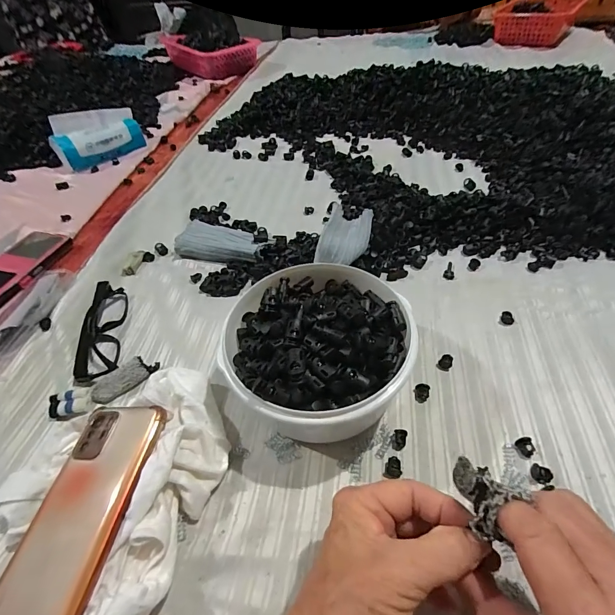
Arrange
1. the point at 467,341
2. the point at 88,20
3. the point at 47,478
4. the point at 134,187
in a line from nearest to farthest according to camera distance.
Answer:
the point at 47,478 → the point at 467,341 → the point at 134,187 → the point at 88,20

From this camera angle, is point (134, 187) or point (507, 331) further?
point (134, 187)

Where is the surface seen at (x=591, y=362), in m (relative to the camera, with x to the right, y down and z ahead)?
(0.269, 0.053, 0.341)

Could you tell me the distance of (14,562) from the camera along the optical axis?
0.24 meters

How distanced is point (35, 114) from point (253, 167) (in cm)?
52.0

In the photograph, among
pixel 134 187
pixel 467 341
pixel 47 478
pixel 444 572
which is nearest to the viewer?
pixel 444 572

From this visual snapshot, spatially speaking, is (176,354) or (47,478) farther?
(176,354)

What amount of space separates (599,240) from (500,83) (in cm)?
39.3

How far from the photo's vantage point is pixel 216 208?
1.846 ft

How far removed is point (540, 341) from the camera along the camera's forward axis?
1.188 ft

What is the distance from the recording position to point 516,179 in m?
0.53

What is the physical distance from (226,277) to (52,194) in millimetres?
469

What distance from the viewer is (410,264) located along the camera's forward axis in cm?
44.8

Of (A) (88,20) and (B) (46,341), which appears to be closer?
(B) (46,341)

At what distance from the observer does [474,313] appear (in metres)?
0.39

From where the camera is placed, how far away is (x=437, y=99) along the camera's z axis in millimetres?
676

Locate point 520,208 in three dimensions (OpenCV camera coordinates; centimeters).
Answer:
(27.3, -12.7, 46.2)

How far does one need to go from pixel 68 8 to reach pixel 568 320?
8.633 feet

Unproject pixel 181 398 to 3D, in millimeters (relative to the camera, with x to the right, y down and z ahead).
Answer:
(-113, 82, 321)

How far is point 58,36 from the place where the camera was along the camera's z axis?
1.85 m

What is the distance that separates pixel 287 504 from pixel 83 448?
0.556 ft

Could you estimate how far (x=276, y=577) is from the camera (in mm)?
250

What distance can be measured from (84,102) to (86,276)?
61.3cm
